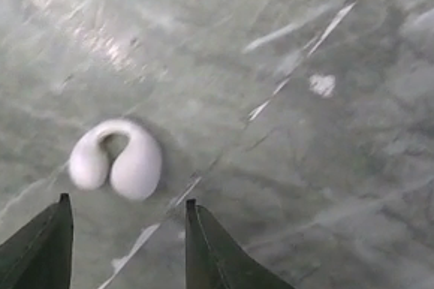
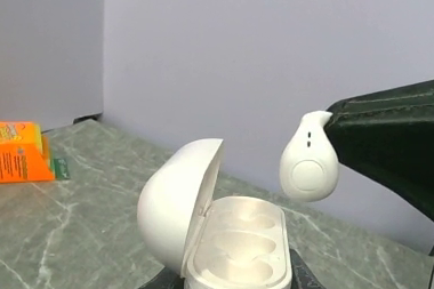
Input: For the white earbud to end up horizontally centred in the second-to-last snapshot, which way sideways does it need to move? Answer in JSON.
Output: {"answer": "right"}
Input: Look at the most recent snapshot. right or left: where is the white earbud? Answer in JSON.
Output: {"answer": "right"}
